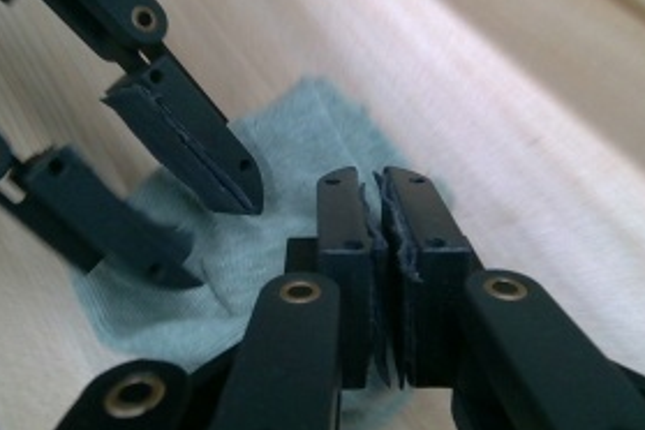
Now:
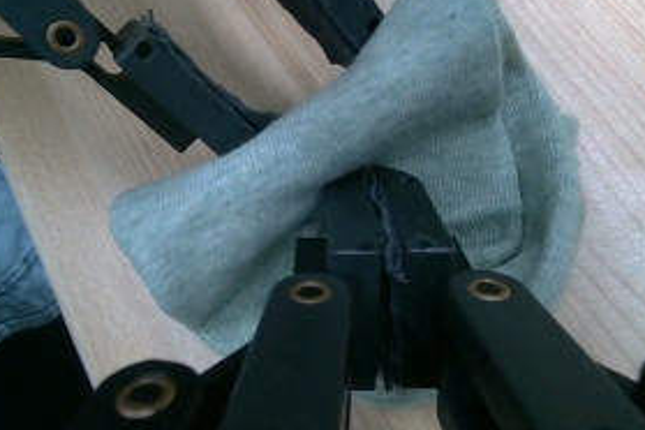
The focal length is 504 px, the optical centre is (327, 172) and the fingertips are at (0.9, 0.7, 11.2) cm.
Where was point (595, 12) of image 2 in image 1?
[473, 89]
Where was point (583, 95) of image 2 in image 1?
[463, 161]
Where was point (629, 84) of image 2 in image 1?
[502, 150]
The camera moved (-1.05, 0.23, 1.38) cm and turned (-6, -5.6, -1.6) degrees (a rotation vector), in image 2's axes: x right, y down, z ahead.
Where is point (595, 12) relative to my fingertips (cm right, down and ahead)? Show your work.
Match in image 1: (473, 89)
Lens distortion: small
With the camera's turn undone = (473, 89) rotated by (6, 5.6, 1.6) degrees = (536, 35)
Shift in x = 536 − 595 = -59 px
Pixels from centre = 536 − 327 = 209 px
Depth = (focal length × move right − pixels from centre × move ahead) / shift = (504 × (-1.05) − 209 × 1.38) / (-59) = (-529.2 − 288.42) / (-59) = -817.62 / (-59) = 13.9 cm
Right of the camera = (x − centre x) × depth / focal length = (595 − 327) × 13.9 / 504 = 7.4 cm
Down from the camera = (y − centre y) × depth / focal length = (12 − 172) × 13.9 / 504 = -4.4 cm
From the fingertips = (right, down, depth) − fingertips = (7.4, -4.4, 13.9) − (0.9, 0.7, 11.2) = (6.5, -5.1, 2.7) cm
Would the fingertips close on that exact spot? no
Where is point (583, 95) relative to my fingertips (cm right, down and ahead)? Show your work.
Match in image 1: (463, 161)
Lens distortion: small
With the camera's turn undone = (463, 161) rotated by (6, 5.6, 1.6) degrees = (520, 111)
Shift in x = 520 − 583 = -63 px
Pixels from centre = 520 − 327 = 193 px
Depth = (focal length × move right − pixels from centre × move ahead) / shift = (504 × (-1.05) − 193 × 1.38) / (-63) = (-529.2 − 266.34) / (-63) = -795.54 / (-63) = 12.6 cm
Right of the camera = (x − centre x) × depth / focal length = (583 − 327) × 12.6 / 504 = 6.4 cm
Down from the camera = (y − centre y) × depth / focal length = (95 − 172) × 12.6 / 504 = -1.9 cm
From the fingertips = (right, down, depth) − fingertips = (6.4, -1.9, 12.6) − (0.9, 0.7, 11.2) = (5.5, -2.6, 1.4) cm
Would the fingertips close on that exact spot? no
